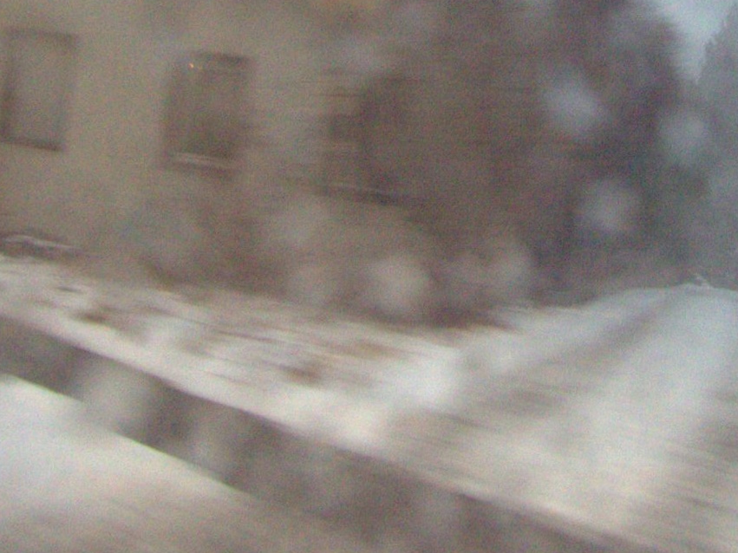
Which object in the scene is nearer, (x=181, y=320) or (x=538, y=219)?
(x=181, y=320)

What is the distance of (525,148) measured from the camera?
31.1 feet

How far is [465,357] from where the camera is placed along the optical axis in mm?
7556

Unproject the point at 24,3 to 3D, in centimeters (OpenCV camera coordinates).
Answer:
(-451, -352, 1201)

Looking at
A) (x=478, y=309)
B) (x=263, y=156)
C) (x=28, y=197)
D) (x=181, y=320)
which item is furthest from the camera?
(x=28, y=197)

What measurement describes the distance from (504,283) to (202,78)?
15.6 ft

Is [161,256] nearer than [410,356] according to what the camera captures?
No

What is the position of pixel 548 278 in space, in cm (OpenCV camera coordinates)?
(295, 5, 1380)

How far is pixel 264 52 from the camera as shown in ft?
35.2

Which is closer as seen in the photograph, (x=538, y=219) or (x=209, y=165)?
(x=209, y=165)

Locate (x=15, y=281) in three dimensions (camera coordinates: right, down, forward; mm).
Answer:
(-3547, 32, 9384)

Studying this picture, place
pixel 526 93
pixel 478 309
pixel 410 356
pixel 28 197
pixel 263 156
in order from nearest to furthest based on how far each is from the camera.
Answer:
1. pixel 410 356
2. pixel 526 93
3. pixel 478 309
4. pixel 263 156
5. pixel 28 197

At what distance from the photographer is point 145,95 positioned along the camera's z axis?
37.4 feet

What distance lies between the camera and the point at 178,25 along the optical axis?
1118 cm

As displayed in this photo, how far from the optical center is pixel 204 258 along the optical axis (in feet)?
35.0

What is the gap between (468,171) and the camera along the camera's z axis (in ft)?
30.6

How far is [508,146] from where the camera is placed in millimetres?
9257

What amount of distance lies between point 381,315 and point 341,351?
3.00 metres

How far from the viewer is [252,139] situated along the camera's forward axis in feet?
35.0

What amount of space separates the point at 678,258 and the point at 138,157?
26.6m

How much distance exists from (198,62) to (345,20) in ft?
20.6

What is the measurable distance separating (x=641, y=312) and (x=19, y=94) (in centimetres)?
985

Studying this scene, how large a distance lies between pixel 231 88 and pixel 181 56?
72 cm
